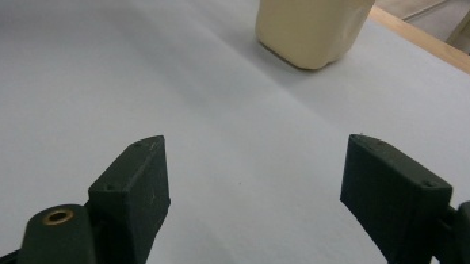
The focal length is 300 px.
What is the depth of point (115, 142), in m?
0.199
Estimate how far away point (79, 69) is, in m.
0.240
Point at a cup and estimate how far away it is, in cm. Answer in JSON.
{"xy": [308, 31], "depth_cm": 25.3}
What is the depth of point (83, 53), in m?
0.253
